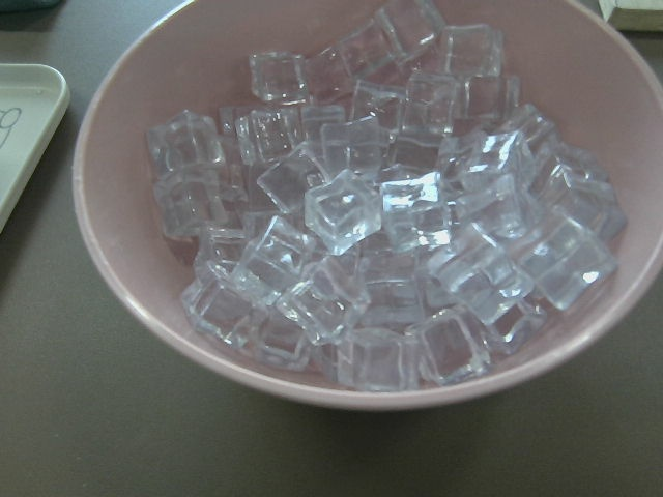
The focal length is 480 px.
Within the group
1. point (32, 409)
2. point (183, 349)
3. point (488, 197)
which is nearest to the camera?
point (183, 349)

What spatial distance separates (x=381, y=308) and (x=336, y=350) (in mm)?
23

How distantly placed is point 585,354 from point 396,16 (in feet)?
0.582

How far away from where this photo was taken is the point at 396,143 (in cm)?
22.3

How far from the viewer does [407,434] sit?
203mm

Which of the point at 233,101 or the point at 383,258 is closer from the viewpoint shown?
the point at 383,258

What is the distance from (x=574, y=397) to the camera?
0.208m

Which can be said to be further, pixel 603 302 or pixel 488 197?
pixel 488 197

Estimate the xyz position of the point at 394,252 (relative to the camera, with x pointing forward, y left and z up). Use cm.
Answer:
(18.8, -2.4, 0.0)

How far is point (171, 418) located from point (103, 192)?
0.343 feet

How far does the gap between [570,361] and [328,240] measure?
0.124m

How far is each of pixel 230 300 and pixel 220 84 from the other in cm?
10.6

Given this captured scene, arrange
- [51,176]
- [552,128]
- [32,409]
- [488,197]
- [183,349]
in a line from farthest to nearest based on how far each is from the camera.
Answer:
[51,176] → [32,409] → [552,128] → [488,197] → [183,349]

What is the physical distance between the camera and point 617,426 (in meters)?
0.201

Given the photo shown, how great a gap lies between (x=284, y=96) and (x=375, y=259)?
0.096m

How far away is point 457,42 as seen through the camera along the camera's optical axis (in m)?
0.219

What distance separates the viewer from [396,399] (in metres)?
0.116

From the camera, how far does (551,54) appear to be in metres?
0.202

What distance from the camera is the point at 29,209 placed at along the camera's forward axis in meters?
0.275

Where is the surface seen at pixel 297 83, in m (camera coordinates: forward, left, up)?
(0.230, 0.016, 0.080)

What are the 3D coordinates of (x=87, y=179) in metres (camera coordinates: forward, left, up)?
(0.162, 0.082, 0.024)

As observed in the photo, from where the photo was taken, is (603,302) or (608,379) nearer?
(603,302)

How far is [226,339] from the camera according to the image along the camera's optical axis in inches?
6.93
